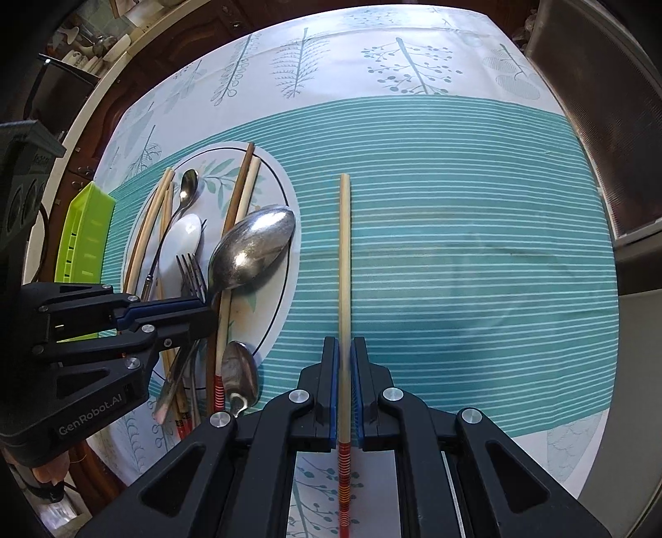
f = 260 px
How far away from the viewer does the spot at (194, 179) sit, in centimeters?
The spot at (194, 179) appears at a camera distance of 16.6 centimeters.
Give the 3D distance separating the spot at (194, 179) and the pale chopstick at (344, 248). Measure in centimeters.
The vector from the spot at (194, 179) to the pale chopstick at (344, 248) has a length of 14.0 centimeters.
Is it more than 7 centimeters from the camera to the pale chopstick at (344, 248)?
Yep.
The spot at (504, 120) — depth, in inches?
The z-distance from the camera to the spot at (504, 120) is 5.0 inches.
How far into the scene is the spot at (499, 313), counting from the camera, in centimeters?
The distance between the lens and the spot at (499, 313) is 11.7 centimeters.
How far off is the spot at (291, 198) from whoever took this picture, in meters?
Relative to the camera, the spot at (291, 198) sits at a depth of 0.151 meters.
